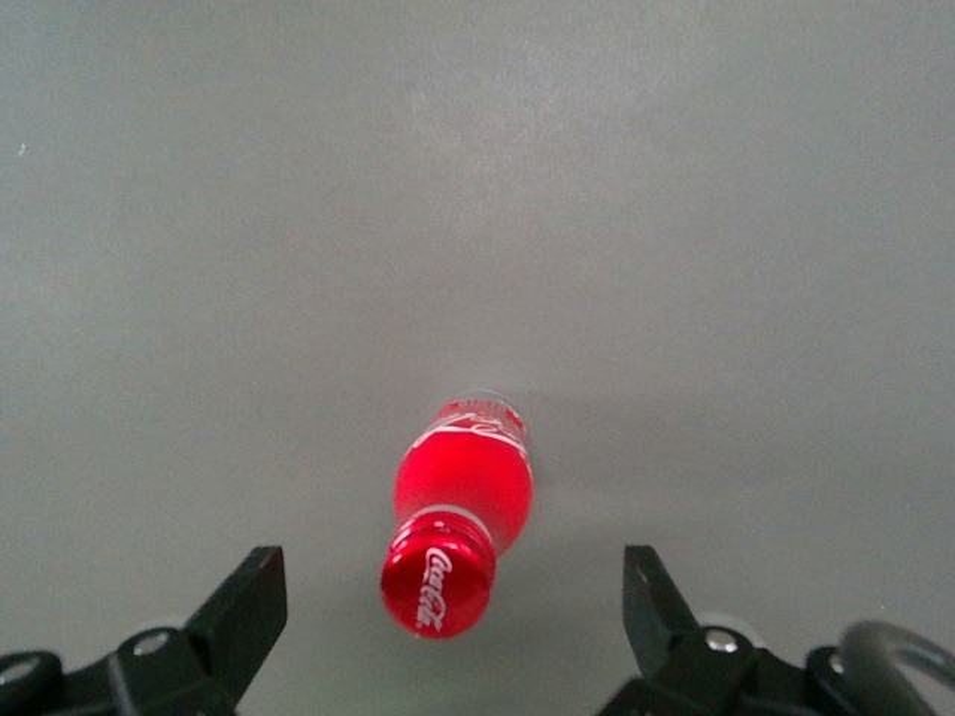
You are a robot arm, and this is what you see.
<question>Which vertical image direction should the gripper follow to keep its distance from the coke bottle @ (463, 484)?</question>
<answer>down</answer>
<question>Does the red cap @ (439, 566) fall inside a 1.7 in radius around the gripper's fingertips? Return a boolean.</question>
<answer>true</answer>
